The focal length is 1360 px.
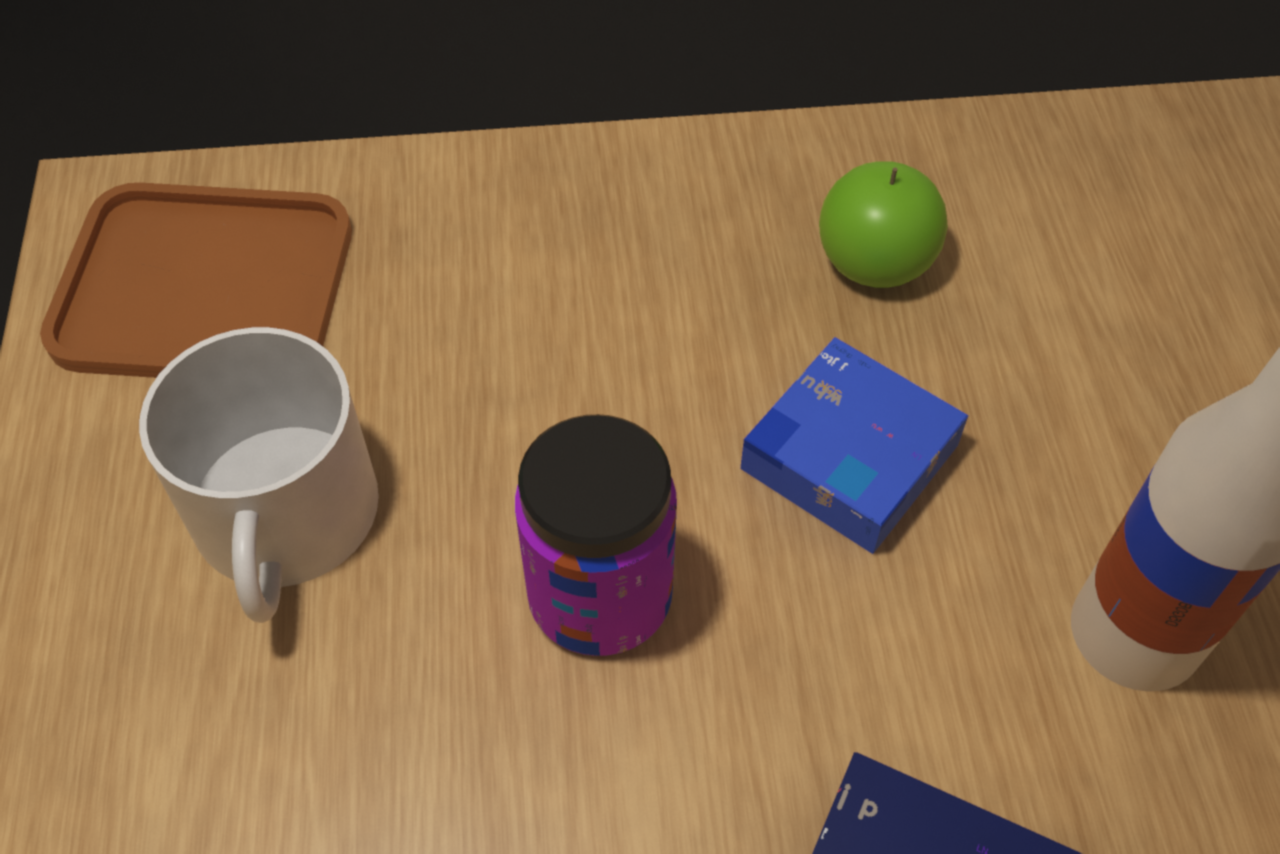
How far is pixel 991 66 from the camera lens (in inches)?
83.15

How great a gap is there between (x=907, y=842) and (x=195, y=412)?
1.220ft

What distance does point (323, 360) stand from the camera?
617 millimetres

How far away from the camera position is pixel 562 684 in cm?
61.1

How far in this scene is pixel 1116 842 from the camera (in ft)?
1.876

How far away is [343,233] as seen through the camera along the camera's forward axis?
0.746m

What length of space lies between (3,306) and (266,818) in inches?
58.36

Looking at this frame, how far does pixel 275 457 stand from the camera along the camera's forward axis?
673mm

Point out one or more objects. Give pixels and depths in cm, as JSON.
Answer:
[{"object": "tray", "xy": [192, 273], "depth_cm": 74.0}, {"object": "jar", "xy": [597, 533], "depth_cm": 53.3}]

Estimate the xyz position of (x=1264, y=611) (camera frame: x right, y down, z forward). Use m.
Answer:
(0.290, 0.086, 0.632)

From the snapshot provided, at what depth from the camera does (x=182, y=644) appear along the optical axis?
0.621 metres

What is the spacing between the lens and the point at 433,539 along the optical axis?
65.2cm

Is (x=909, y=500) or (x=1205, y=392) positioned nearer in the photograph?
(x=909, y=500)

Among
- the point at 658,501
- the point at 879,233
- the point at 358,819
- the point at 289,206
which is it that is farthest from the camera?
the point at 289,206

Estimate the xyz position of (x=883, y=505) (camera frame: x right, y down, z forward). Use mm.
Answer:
(113, 36, 630)

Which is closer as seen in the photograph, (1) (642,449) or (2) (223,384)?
(1) (642,449)

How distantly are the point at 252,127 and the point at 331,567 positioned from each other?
1.545 meters

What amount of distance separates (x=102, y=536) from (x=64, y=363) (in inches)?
4.18
